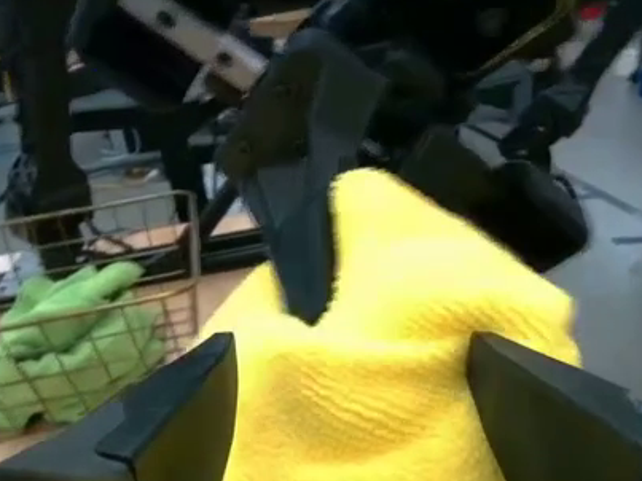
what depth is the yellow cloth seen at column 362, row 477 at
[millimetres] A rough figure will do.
100
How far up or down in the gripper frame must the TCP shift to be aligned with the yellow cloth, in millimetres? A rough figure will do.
down by 16
